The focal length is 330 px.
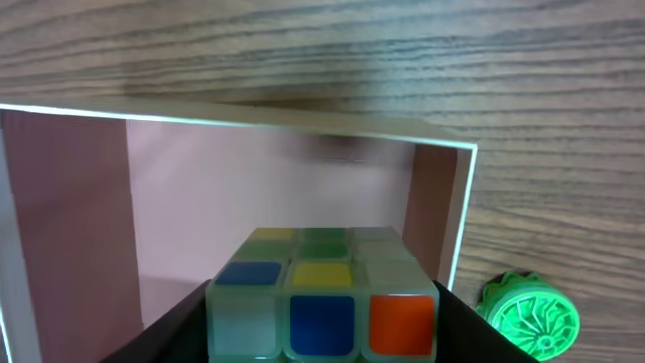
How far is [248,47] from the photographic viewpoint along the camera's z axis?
19.6 centimetres

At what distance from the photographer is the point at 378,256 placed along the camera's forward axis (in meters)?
0.104

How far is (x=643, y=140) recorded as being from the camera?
0.187 m

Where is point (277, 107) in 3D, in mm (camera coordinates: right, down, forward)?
(-26, -45, 203)

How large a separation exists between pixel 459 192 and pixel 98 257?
0.207 m

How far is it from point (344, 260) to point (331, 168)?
0.369ft

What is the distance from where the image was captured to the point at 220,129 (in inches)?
8.29

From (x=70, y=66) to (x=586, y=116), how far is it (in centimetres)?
31.9

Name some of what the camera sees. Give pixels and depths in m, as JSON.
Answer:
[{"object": "green wheel", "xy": [529, 309], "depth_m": 0.195}]

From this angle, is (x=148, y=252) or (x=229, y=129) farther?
(x=148, y=252)

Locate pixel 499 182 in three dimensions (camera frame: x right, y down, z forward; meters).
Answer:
(0.111, 0.001, 0.201)

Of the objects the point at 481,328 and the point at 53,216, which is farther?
the point at 53,216

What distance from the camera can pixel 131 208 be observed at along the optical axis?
22.9 centimetres

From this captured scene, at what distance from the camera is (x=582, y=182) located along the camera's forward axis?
0.196 meters

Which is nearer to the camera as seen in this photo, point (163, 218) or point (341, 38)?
point (341, 38)

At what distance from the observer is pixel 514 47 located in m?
0.182

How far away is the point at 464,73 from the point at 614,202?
4.83 inches

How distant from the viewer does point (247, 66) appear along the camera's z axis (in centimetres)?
19.9
